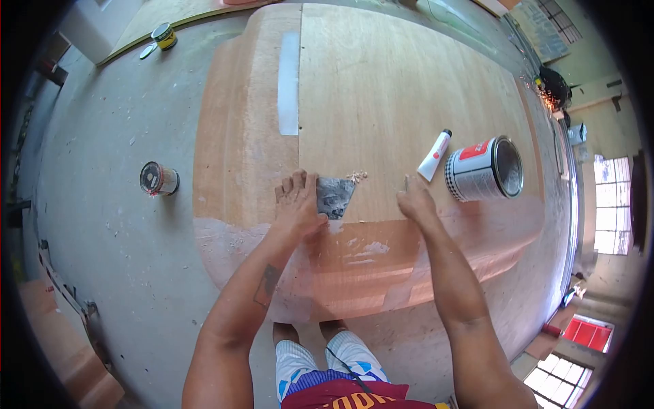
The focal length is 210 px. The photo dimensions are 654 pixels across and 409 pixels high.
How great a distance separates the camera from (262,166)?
0.474 metres

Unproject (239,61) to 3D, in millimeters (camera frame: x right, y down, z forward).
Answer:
(-297, -471, 540)

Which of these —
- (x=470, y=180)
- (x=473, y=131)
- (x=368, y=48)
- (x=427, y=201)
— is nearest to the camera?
(x=427, y=201)

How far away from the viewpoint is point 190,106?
0.994 meters

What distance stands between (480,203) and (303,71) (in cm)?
69.0

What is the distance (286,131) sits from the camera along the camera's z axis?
0.486 meters

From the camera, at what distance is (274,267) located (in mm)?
304

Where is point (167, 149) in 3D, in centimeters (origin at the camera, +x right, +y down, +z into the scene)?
(-96.0, -31.2, 95.3)

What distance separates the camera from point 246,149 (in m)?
0.472

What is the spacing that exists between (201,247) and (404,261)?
2.140 feet

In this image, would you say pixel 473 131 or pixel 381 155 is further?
pixel 473 131

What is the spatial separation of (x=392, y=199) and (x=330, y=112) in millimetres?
276

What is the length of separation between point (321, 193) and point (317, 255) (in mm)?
147

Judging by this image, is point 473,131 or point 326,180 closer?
point 326,180

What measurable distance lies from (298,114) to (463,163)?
18.02 inches

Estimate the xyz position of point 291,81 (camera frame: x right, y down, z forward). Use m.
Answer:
(-0.099, -0.323, 0.492)

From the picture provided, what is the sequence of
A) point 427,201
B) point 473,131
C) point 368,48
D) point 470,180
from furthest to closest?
1. point 473,131
2. point 368,48
3. point 470,180
4. point 427,201

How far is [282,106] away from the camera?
0.486m

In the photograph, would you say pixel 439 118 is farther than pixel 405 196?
Yes

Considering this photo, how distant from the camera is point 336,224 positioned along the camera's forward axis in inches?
19.64

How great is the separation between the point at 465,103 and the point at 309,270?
0.771 metres

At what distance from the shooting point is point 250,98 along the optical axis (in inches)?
18.83

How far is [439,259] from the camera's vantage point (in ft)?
1.072
